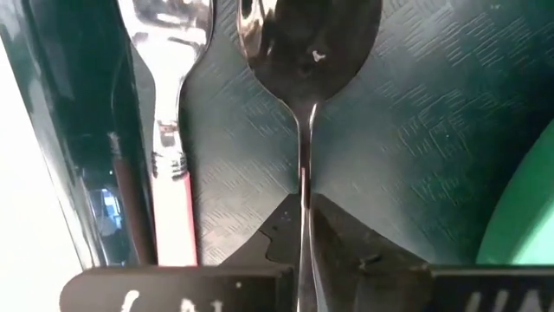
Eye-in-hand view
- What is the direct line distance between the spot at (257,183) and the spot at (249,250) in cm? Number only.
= 6
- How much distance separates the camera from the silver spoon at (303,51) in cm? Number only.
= 9
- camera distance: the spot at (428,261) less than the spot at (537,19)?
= Nope.
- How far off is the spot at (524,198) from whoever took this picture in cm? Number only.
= 8
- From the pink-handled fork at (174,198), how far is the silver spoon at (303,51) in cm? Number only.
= 7
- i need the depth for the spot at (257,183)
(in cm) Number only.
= 12
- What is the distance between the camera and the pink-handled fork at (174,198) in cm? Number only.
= 11
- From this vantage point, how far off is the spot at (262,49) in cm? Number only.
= 9
